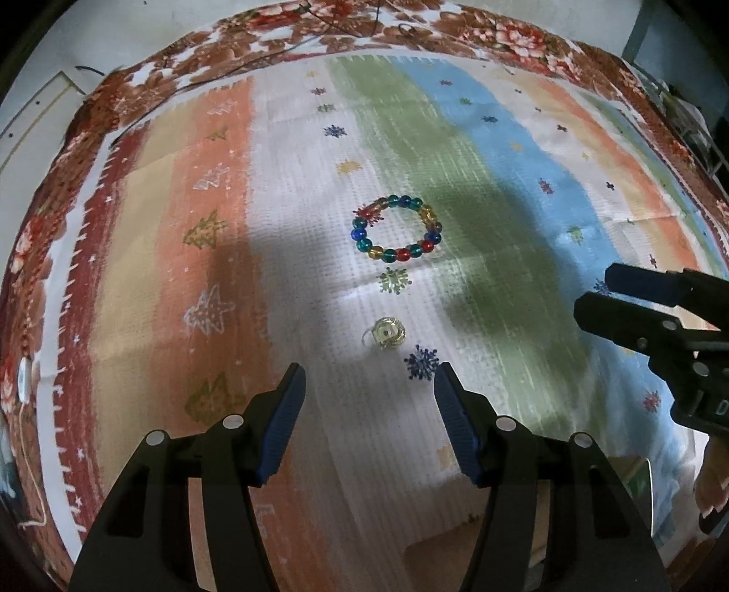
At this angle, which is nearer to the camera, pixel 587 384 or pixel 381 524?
pixel 381 524

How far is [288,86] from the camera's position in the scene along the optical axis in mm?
292

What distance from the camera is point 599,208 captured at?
22.7 centimetres

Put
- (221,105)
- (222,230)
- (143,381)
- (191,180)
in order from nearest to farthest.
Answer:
(143,381), (222,230), (191,180), (221,105)

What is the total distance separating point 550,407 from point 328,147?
0.944 feet

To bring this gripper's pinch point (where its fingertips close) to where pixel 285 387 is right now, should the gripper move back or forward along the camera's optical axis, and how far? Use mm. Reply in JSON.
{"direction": "back", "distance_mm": 33}

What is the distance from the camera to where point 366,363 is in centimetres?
16.5

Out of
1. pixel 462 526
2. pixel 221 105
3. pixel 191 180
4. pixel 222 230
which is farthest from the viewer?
pixel 221 105

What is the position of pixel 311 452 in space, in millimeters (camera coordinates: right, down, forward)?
(-33, 86, 140)

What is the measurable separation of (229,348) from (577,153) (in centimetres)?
45.8

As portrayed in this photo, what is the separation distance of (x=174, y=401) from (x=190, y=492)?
6.3cm

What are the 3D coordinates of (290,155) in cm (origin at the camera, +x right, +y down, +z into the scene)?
(-7.3, -13.7, 23.1)

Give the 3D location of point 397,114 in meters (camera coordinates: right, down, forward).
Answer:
(0.032, -0.212, 0.266)

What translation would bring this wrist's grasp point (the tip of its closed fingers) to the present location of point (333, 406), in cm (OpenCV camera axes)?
(-2.0, 2.6, 2.2)

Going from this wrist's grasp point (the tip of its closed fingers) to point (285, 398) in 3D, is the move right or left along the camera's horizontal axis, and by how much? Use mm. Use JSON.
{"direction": "left", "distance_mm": 30}

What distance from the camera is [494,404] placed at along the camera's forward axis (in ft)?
0.511

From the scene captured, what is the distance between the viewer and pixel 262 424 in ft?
0.252

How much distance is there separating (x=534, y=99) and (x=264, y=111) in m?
0.430

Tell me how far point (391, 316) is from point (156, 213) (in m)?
0.243

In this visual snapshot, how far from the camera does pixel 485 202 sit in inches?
8.61

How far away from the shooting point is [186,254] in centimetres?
18.9

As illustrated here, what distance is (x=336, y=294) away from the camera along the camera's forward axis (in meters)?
0.181

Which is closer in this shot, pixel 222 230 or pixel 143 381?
pixel 143 381

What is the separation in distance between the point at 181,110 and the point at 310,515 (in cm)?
51.2

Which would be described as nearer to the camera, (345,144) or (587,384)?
(587,384)

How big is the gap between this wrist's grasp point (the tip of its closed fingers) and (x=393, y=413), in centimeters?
4.0

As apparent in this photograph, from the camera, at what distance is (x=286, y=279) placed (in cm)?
18.4
